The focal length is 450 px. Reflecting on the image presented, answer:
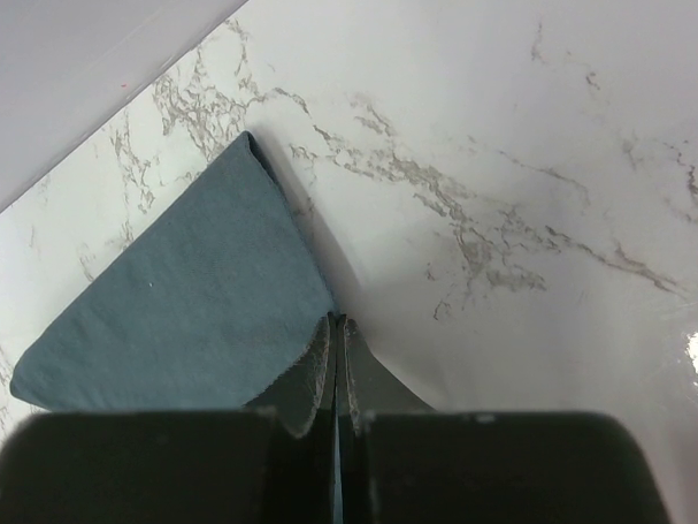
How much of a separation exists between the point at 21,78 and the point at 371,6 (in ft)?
0.431

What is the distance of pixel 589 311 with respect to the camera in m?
0.116

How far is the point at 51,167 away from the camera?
24.0 centimetres

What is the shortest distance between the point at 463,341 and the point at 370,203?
0.169 feet

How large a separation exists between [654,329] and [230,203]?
0.141 meters

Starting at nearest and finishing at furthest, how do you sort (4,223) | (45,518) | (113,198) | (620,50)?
(45,518), (620,50), (113,198), (4,223)

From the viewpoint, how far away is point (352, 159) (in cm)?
14.7

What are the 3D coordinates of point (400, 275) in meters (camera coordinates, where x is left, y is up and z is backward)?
(-0.016, -0.004, -0.142)

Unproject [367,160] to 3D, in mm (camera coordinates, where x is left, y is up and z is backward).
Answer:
(-6, 32, -144)

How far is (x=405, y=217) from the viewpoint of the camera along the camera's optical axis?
0.140 m

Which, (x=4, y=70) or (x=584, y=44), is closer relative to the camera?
(x=584, y=44)

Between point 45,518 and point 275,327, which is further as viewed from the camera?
point 275,327

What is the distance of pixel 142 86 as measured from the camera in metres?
0.193

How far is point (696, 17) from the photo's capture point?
100 mm

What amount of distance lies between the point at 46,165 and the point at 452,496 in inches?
10.77

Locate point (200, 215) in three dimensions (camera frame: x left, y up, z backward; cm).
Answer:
(6.0, 1.8, -18.0)

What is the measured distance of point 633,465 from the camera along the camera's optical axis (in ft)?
0.103

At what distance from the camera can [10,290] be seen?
0.911 feet

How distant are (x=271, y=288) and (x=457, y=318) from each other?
0.069 meters

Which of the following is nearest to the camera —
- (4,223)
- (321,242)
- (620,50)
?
(620,50)

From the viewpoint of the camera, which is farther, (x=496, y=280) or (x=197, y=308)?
(x=197, y=308)

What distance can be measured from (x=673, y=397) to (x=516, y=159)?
0.071 metres

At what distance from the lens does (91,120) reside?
207mm
